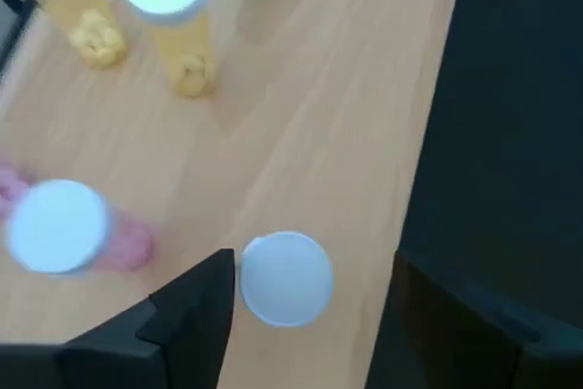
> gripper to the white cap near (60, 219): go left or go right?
Left.
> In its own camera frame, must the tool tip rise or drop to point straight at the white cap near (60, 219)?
Should be up.
